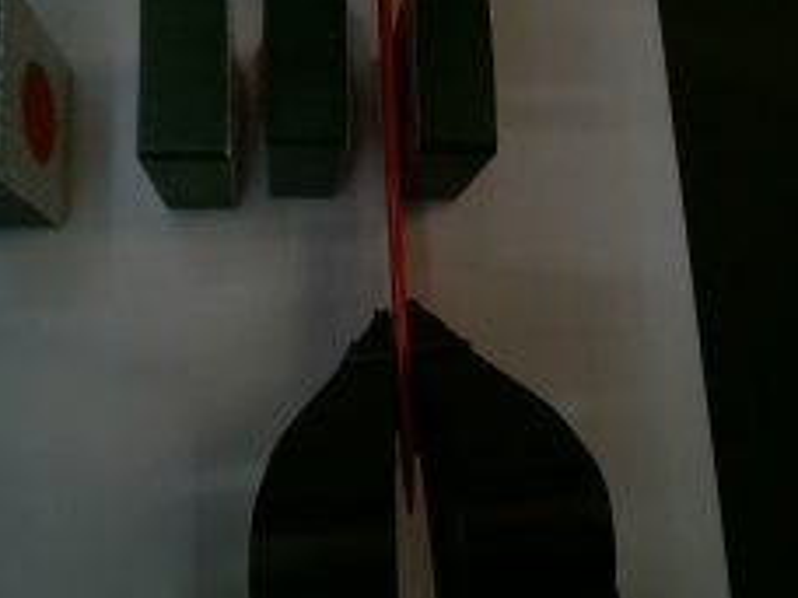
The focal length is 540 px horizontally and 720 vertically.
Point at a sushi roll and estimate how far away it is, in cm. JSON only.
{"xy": [302, 82], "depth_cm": 11.8}
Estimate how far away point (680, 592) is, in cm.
15.0
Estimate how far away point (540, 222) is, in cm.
15.9
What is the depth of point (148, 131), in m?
0.110
